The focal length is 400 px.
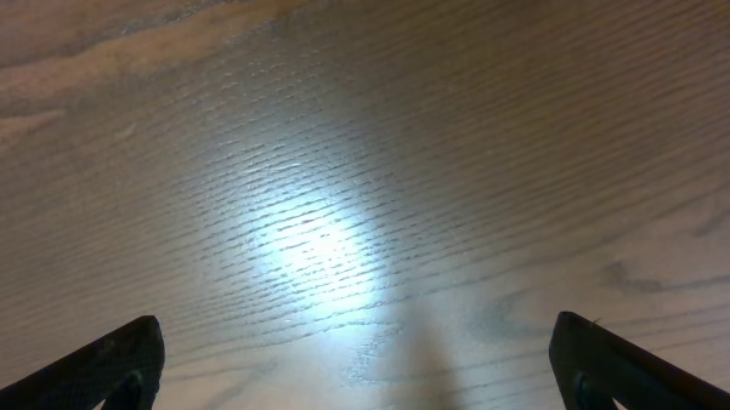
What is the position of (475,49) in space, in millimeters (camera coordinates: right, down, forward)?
(49, -69, 175)

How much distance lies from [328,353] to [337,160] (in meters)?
0.13

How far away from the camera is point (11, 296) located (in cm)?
21.6

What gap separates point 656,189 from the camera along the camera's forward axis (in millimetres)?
212

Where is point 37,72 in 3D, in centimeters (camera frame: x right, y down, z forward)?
(-14.5, -5.9, 16.7)

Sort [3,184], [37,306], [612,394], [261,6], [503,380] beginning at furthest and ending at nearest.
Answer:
[503,380] → [37,306] → [3,184] → [261,6] → [612,394]

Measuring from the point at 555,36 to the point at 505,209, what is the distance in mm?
86

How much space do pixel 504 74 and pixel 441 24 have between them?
37 mm

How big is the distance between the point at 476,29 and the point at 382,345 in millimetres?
186

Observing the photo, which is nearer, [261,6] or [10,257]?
[261,6]

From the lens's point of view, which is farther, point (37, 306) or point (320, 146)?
point (37, 306)

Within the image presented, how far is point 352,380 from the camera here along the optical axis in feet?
0.85

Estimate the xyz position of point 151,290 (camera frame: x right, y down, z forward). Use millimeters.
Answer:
(-122, 49, 220)

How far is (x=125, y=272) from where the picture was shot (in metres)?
0.21

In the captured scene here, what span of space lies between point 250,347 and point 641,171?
242 millimetres

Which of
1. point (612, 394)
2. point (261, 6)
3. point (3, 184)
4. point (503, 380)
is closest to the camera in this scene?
point (612, 394)

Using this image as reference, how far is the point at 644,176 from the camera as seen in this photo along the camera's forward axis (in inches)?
8.20

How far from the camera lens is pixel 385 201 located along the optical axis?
20.5 cm

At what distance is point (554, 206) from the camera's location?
0.21m

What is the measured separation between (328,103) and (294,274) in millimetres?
98

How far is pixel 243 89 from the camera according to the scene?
0.578 ft

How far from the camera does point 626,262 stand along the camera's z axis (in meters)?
0.23

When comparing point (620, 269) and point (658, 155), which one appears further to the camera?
point (620, 269)
